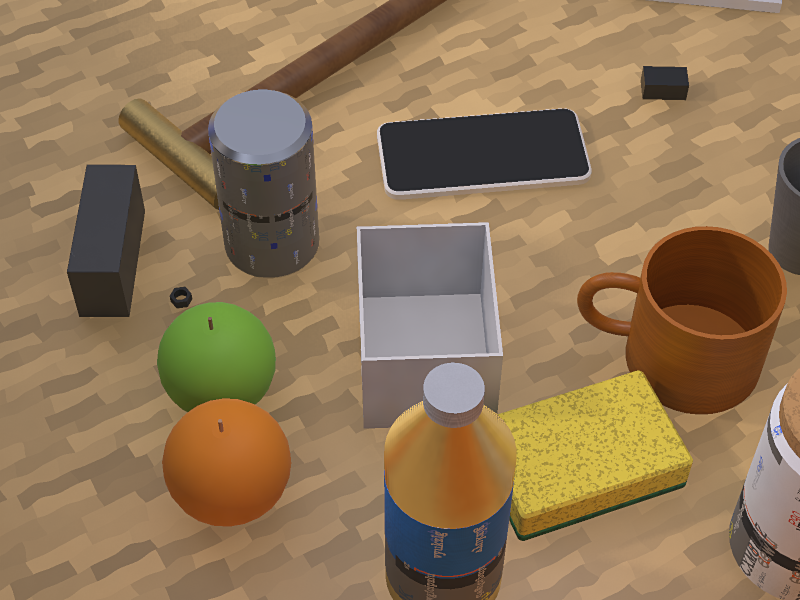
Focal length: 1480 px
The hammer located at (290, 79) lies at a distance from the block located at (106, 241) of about 8 inches.
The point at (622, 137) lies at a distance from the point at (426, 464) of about 17 inches.
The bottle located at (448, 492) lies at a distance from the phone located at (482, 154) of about 15 inches.
